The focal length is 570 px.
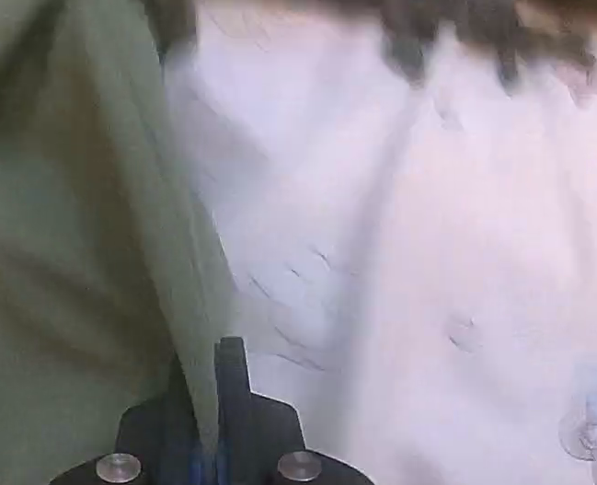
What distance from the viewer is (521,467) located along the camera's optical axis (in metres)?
0.166

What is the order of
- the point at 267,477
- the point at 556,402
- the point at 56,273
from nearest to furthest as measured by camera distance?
the point at 267,477 < the point at 56,273 < the point at 556,402

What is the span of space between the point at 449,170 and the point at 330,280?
0.206ft

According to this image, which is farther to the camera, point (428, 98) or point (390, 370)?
point (428, 98)

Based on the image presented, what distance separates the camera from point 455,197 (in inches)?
8.02

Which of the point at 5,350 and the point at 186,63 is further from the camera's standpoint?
the point at 186,63

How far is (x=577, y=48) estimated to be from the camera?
0.788ft

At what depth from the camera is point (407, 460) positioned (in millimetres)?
167

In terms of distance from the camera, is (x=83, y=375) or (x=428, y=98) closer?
(x=83, y=375)

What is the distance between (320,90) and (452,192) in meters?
0.071

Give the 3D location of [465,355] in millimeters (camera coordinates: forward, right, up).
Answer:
(181, 56, -38)

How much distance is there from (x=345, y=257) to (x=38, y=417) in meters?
0.113

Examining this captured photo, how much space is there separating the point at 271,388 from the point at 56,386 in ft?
0.224

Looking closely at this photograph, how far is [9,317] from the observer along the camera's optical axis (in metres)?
0.147

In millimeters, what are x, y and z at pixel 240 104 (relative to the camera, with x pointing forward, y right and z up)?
(231, -24, 58)

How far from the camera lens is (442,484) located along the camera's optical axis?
0.164 metres

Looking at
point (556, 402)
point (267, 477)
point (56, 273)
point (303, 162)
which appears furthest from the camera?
point (303, 162)

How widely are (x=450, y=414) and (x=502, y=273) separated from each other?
2.10 inches

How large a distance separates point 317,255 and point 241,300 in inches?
1.21

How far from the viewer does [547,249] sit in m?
0.198

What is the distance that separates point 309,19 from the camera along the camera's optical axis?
0.818ft

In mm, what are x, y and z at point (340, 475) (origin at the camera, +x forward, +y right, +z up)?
(79, 7, -34)

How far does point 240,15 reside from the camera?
0.819 ft
